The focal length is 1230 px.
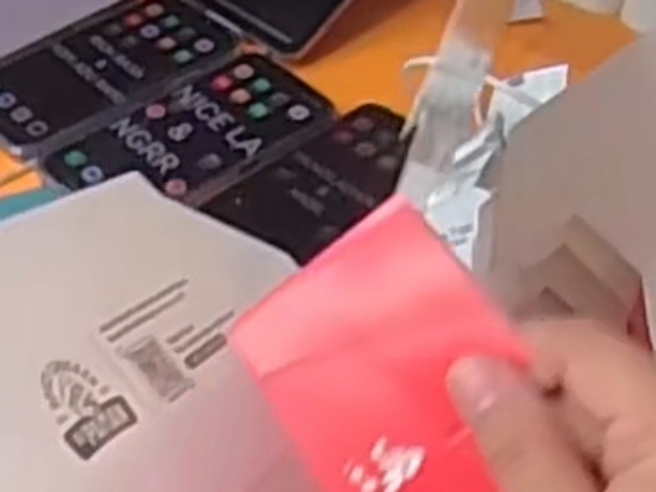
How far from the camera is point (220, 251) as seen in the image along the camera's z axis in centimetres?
50.9

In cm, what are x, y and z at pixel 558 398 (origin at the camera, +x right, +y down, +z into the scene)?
(5.5, 3.6, 30.8)

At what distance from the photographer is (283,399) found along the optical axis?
0.332 metres

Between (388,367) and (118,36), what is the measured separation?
499 mm

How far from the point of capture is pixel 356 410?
326 millimetres

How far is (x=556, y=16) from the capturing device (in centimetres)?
83.7

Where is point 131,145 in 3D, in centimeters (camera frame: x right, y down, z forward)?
(-11.3, -5.7, 69.7)

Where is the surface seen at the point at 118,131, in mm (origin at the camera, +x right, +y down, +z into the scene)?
(-121, -66, 704)

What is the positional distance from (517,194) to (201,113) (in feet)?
0.899

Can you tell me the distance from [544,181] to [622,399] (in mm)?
207

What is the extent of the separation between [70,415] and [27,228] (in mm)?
78

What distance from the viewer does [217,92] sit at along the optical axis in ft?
2.409

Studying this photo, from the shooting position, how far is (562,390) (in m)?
0.307

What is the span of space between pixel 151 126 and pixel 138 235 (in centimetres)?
24.4

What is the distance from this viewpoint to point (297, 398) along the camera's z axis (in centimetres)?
33.1

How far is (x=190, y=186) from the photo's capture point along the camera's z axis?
0.679 metres

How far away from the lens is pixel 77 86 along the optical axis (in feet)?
2.398
